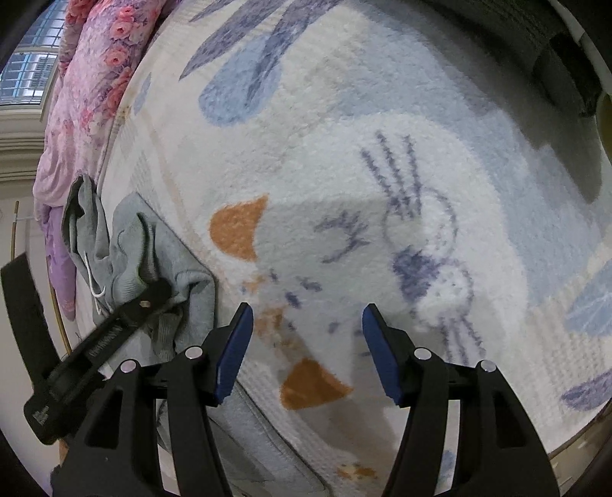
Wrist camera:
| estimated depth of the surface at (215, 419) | 20.7 centimetres |
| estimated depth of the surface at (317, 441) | 15.5 centimetres |
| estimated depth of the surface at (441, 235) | 10.7 centimetres |
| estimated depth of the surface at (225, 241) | 16.9 centimetres |
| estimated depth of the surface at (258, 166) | 15.0 centimetres |
